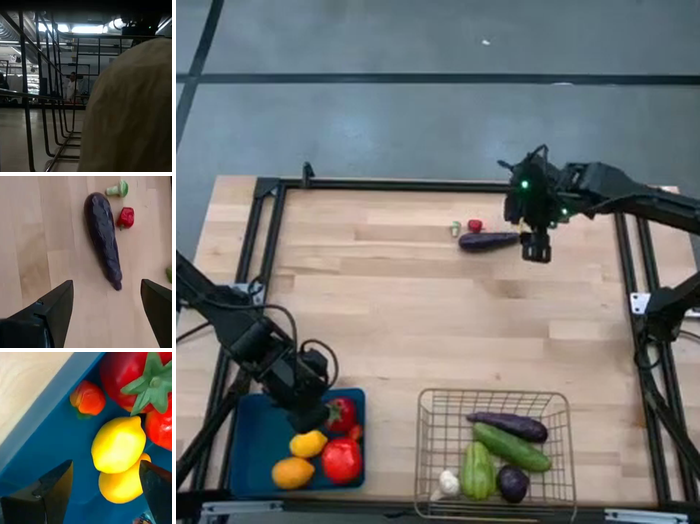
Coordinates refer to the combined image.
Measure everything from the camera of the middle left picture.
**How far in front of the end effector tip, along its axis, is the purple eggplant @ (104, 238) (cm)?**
Roughly 13.7 centimeters.

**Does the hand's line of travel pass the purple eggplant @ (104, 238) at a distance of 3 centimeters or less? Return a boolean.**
True

